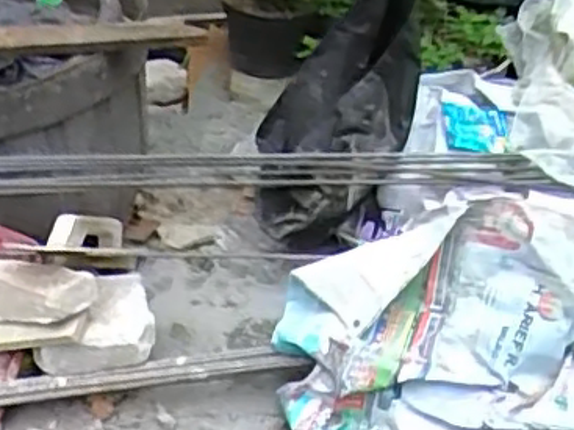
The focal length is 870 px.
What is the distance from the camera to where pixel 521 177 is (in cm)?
172.4

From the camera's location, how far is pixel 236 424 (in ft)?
5.11

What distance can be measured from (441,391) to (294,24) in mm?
1314

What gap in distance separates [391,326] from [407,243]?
160 mm

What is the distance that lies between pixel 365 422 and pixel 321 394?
0.09 meters

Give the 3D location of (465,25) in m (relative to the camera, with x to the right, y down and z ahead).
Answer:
(0.436, -0.462, 2.150)

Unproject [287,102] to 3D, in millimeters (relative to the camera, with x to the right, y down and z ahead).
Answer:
(0, -228, 1782)

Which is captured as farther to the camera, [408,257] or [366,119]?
[366,119]

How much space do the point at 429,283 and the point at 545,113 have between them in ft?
1.47

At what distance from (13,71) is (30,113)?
3.25 inches

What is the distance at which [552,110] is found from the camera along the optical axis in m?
1.77

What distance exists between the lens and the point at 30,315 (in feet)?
4.92

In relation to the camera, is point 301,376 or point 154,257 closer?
point 301,376

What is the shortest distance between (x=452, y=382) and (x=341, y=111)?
59.6 cm

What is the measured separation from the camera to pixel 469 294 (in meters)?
1.63

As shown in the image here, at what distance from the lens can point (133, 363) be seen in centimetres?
155.0

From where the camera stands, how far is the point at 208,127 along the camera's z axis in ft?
7.63

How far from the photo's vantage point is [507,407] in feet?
4.88

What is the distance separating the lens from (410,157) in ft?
5.62

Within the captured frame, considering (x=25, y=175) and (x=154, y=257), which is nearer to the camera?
(x=25, y=175)

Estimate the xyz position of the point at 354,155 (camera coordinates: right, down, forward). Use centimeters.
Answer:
(13.0, -11.4, 168.6)
